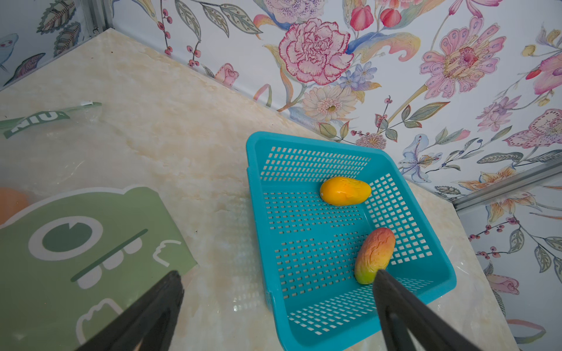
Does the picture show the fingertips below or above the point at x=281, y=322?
above

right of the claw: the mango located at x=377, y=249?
yes

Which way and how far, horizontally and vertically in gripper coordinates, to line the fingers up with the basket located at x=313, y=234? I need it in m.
right 0.066 meters, down 0.178 meters

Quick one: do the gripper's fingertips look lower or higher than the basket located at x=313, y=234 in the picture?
lower

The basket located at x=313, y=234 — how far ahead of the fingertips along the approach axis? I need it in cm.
21.7 centimeters

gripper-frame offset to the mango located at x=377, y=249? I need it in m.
right 0.180 meters, down 0.192 meters, forward 0.196 meters

